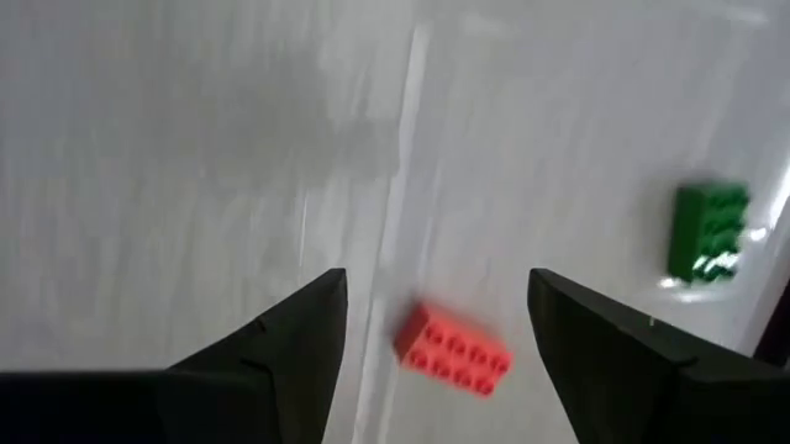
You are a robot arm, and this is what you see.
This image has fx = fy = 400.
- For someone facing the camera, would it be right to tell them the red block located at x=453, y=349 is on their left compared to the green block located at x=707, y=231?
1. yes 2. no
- 2.
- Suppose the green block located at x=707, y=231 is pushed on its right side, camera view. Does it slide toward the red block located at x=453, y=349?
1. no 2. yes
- 2.
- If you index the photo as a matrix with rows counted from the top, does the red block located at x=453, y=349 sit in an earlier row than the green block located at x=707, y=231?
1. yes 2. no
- 2.
